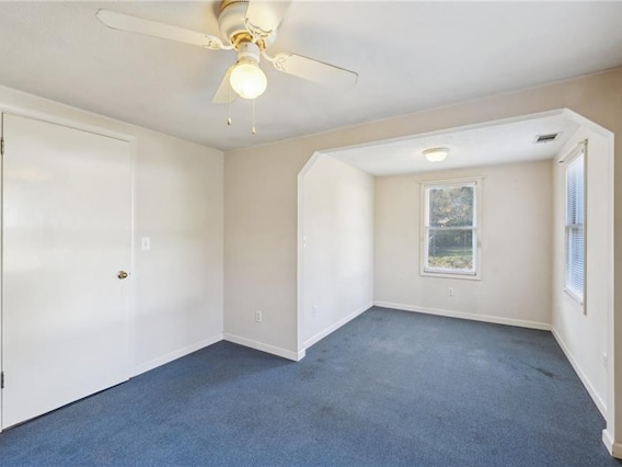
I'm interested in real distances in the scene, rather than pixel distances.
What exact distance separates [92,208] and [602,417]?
14.1ft

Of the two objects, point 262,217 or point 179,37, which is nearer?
point 179,37

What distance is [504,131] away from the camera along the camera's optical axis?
115 inches

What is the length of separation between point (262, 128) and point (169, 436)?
2625 mm

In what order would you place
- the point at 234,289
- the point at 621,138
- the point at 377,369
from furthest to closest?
the point at 234,289 > the point at 377,369 > the point at 621,138

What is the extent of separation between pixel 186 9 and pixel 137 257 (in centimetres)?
223

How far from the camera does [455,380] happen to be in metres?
2.79

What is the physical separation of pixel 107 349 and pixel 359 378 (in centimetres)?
229

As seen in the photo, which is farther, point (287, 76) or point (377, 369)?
point (377, 369)

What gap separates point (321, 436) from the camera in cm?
201

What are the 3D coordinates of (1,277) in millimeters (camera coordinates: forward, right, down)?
(1979, -2149, 308)

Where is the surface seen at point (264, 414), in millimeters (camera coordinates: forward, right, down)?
(2232, -355, 1370)

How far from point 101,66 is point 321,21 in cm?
136

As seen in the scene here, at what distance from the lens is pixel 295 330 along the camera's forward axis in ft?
10.5

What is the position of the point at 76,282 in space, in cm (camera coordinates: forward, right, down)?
(236, -193, 40)

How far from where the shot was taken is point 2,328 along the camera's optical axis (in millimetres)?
1985

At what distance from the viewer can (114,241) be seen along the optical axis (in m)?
2.61

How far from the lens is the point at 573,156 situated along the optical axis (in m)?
3.18

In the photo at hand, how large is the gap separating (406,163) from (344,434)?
355 centimetres

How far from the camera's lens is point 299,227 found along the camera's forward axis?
3.21 m

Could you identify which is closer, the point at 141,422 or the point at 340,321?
the point at 141,422

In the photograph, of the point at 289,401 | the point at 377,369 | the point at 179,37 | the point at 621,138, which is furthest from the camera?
the point at 377,369

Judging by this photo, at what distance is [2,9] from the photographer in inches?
50.7
